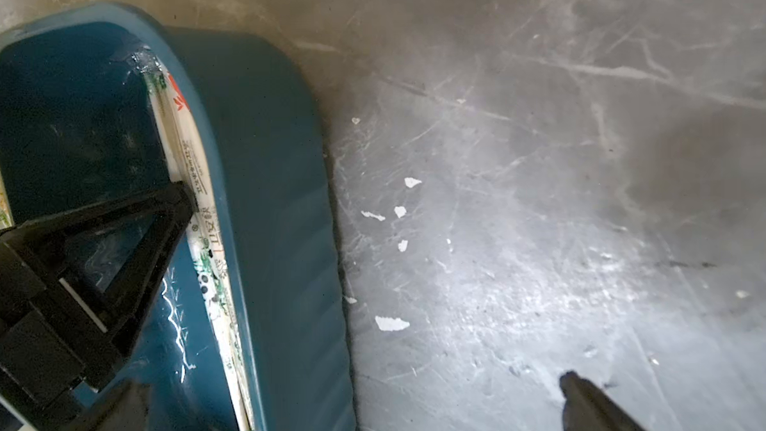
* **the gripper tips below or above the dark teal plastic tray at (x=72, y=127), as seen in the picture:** below
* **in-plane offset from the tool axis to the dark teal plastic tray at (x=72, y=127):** left 13.9 cm and up 0.0 cm
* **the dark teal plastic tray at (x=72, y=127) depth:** 22.3 cm
